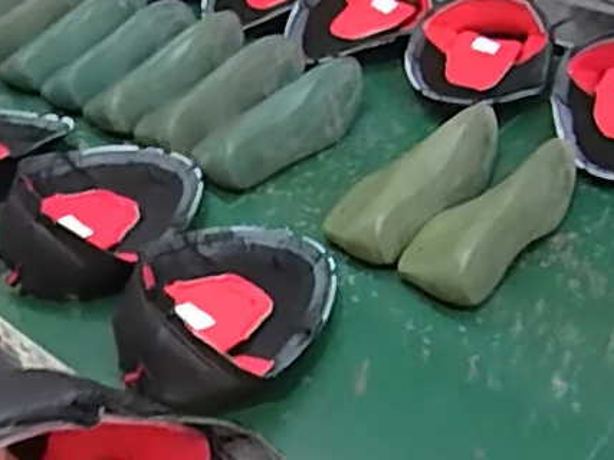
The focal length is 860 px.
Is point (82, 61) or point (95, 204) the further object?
point (82, 61)

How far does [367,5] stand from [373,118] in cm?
27.9

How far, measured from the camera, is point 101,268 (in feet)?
2.79

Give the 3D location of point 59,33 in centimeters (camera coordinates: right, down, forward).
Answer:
(-34.9, -27.7, 121.9)

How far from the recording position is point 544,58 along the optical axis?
44.38 inches

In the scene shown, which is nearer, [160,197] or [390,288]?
[390,288]

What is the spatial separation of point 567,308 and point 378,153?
0.33 metres

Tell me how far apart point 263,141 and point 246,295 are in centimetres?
25.0

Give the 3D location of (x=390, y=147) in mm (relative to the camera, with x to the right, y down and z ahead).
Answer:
(103, -102, 1061)

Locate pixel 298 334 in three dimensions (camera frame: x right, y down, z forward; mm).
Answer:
(-8, 93, 763)

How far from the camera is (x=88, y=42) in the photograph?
1207 mm

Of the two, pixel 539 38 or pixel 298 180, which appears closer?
pixel 298 180

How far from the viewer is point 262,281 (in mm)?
855

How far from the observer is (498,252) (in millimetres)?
830

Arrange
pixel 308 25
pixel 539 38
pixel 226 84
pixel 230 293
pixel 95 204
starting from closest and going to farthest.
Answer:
pixel 230 293 < pixel 95 204 < pixel 226 84 < pixel 539 38 < pixel 308 25

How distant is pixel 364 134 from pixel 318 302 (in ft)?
1.08

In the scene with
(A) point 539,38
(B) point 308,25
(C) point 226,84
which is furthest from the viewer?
(B) point 308,25

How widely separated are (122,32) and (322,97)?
33.3cm

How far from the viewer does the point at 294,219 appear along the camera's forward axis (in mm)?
964

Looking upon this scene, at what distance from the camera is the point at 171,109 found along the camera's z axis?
1.03 meters

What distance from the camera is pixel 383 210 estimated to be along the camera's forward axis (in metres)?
0.87

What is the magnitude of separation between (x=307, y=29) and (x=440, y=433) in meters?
0.74

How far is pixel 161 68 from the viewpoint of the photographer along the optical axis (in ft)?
3.69
